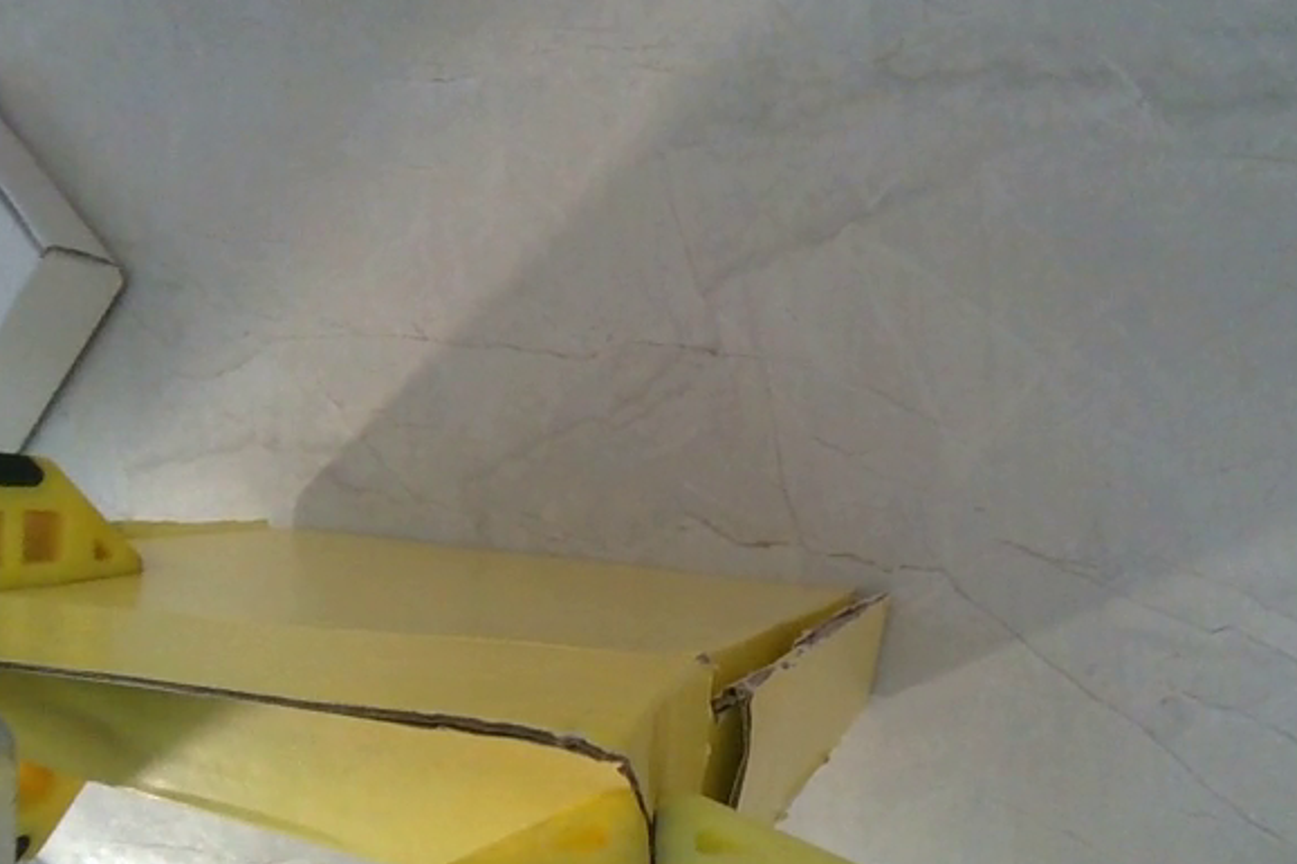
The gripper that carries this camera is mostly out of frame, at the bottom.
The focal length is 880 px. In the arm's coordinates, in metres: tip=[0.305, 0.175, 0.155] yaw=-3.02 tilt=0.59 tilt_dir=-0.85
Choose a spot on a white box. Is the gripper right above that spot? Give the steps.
White box: pixel (23, 277)
Spot straight below the gripper: (813, 688)
Offset right in the image ~ -0.279 m
Offset up in the image ~ 0.124 m
Image right, in the arm's axes = (cos(yaw), sin(yaw)) = (cos(-3.02), sin(-3.02)) = (-0.993, -0.121)
Image up, in the arm's axes = (-sin(yaw), cos(yaw)) = (0.121, -0.993)
Move = offset right * image right + offset up * image up = -0.279 * (-0.993, -0.121) + 0.124 * (0.121, -0.993) = (0.292, -0.089) m
New position = tip + move = (0.305, 0.175) + (0.292, -0.089) = (0.597, 0.086) m
Distance to move = sqrt(0.292**2 + (-0.089)**2) = 0.305 m
Lined up (within 0.02 m)? 0.305 >= 0.02, so no
